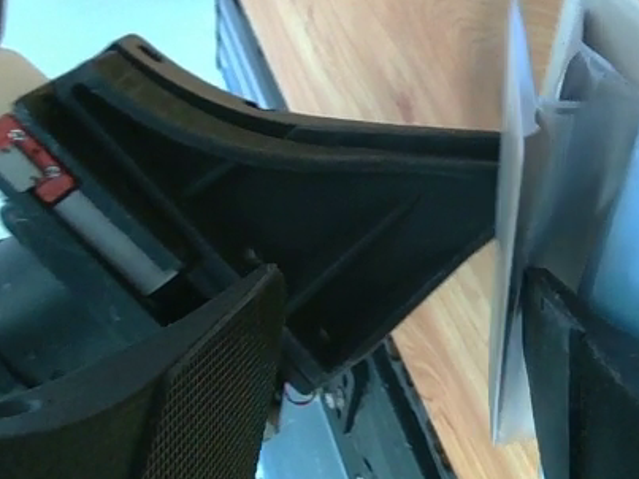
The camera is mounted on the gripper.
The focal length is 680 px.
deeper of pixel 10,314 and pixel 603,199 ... Pixel 10,314
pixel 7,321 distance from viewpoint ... 187mm
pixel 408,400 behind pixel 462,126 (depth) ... 109mm
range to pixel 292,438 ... 624mm
